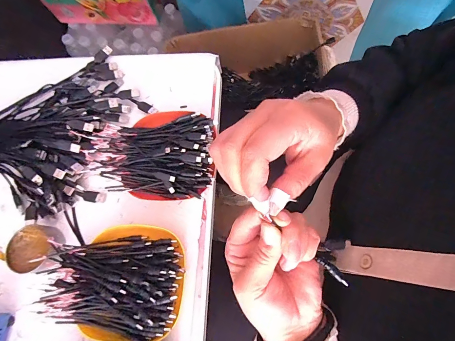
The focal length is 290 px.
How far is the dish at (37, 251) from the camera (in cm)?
40.3
